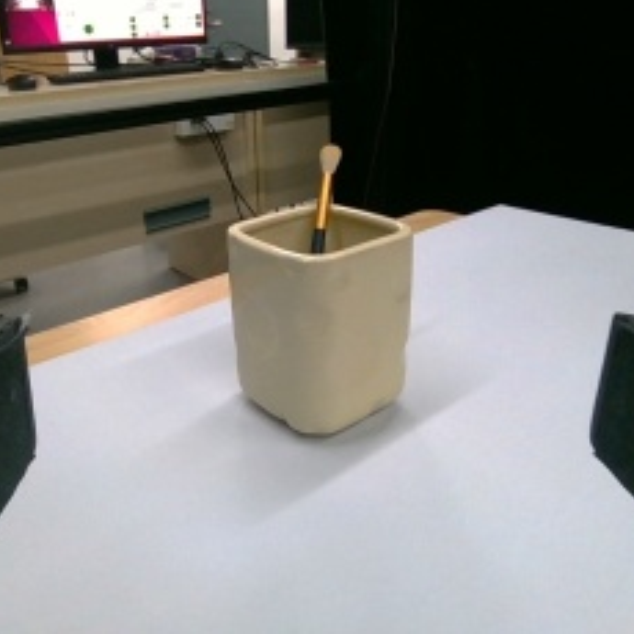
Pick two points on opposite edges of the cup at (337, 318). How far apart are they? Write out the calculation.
True size ≈ 9.5 cm
Opposite edges: (235, 326), (408, 314)
Size in the image = √((408 - 235)² + (326 - 314)²) = 173 px
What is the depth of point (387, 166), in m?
1.558
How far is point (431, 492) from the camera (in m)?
0.286
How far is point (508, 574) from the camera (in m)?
0.240
